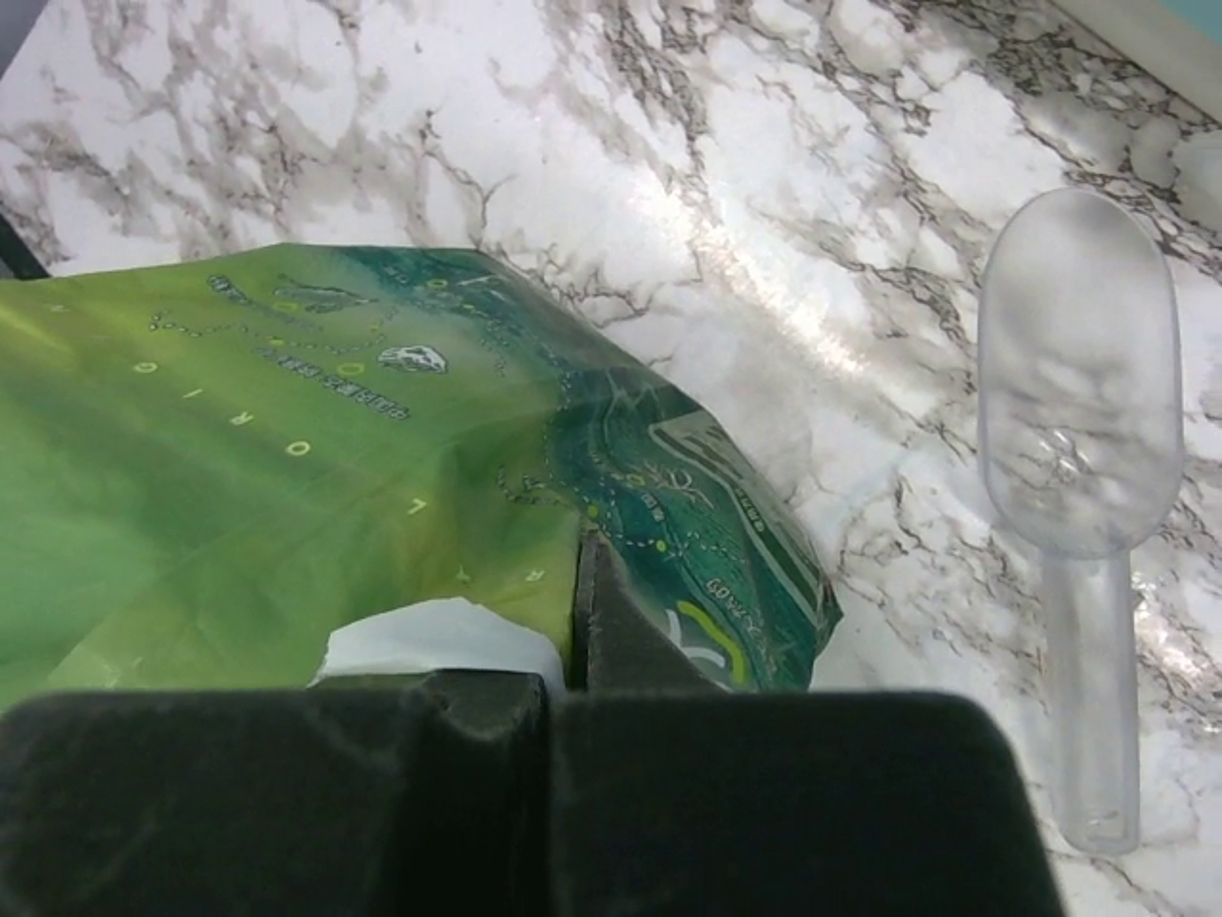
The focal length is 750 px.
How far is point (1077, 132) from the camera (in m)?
0.279
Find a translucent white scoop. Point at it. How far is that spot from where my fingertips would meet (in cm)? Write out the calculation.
Where the fingertips would meet: pixel (585, 562), depth ~ 14.9 cm
Translucent white scoop: pixel (1079, 329), depth ~ 28.0 cm
Forward = object depth - fingertip depth = 28.0 - 14.9 = 13.1 cm
Right of the fingertips ~ 18.1 cm
Down from the fingertips ~ -7.0 cm
Distance = sqrt(forward**2 + right**2 + down**2) = sqrt(13.1**2 + 18.1**2 + (-7.0)**2) = 23.4 cm
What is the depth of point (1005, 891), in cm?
2.9
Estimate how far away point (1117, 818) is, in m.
0.279
